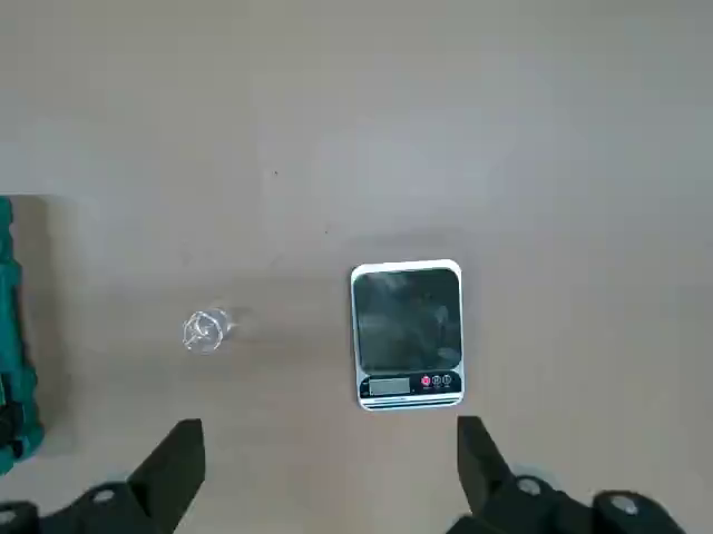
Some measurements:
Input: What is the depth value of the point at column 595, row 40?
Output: About 55.9 cm.
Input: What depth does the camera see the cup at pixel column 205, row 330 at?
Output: About 58.3 cm.
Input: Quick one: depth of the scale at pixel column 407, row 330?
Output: About 57.8 cm.
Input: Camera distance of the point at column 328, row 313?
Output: About 59.0 cm.
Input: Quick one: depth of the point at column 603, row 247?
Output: About 59.1 cm.
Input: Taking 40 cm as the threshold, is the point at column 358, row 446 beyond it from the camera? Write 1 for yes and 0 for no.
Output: 1
